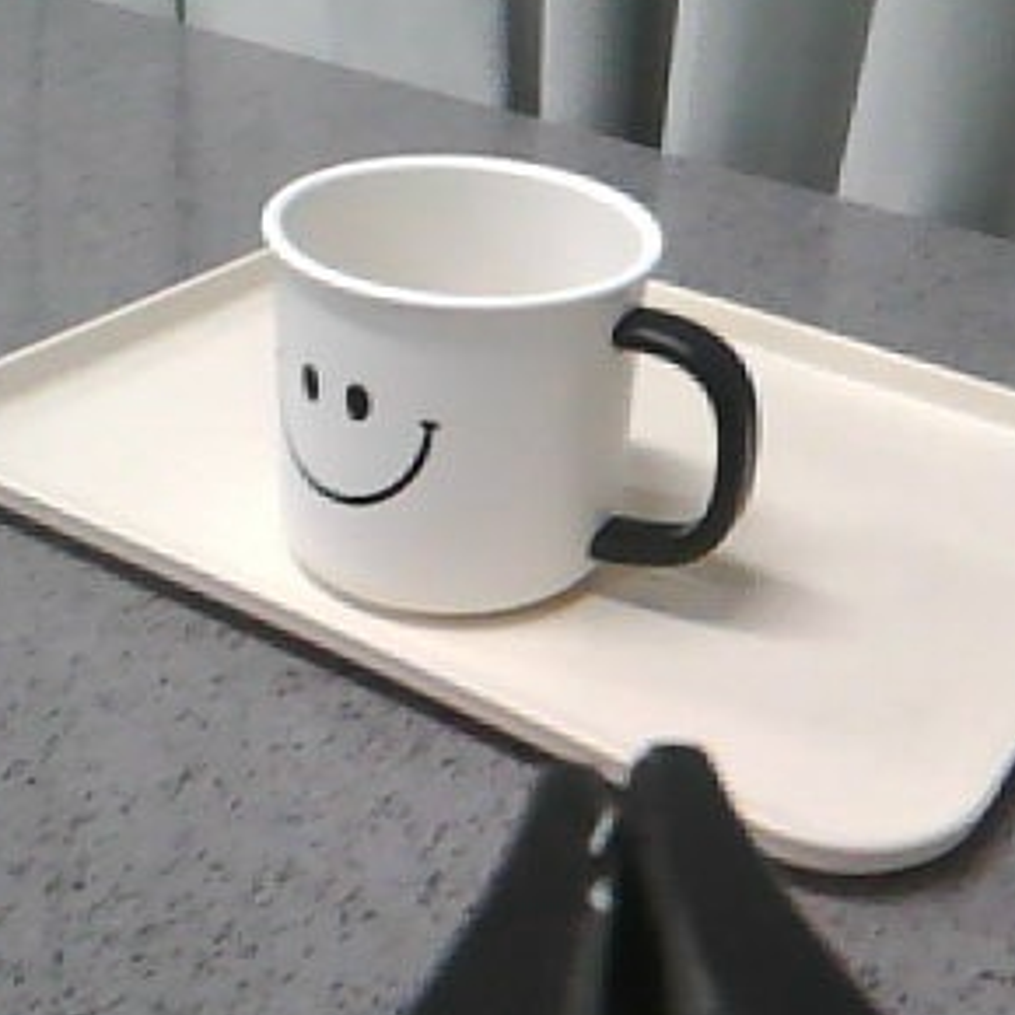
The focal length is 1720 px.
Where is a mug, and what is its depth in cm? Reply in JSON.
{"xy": [456, 383], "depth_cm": 37.5}
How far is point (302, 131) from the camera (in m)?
0.73
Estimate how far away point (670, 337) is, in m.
0.39
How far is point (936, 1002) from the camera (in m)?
0.32
